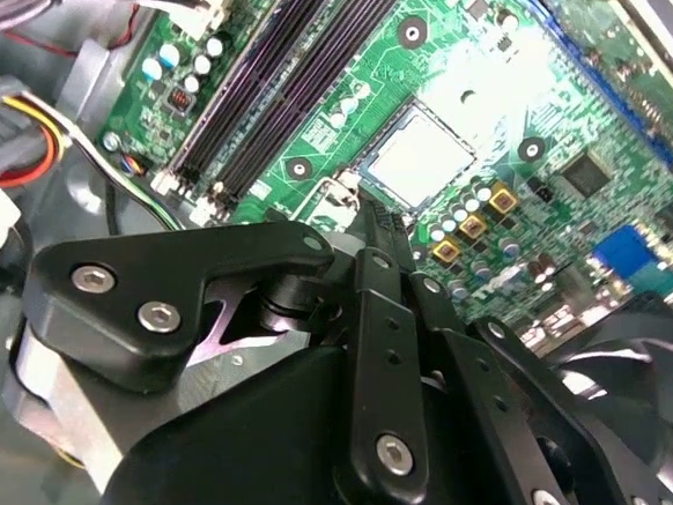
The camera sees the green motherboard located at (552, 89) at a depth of 19.1 centimetres.
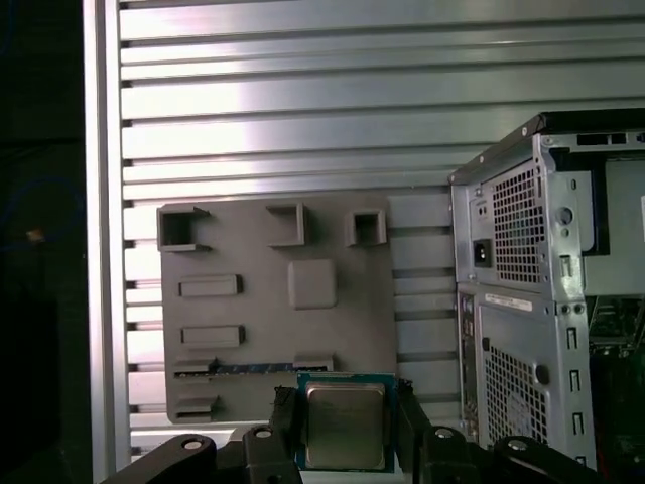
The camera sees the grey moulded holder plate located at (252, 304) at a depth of 37.5 centimetres.
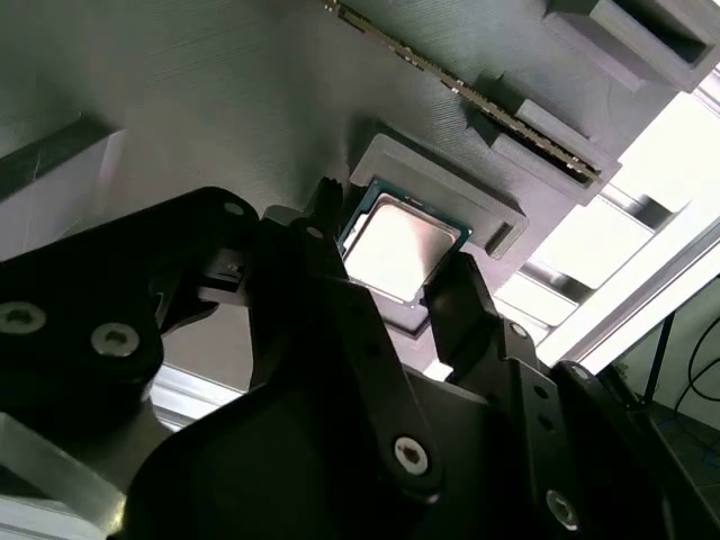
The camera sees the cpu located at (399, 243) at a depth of 14.5 centimetres.
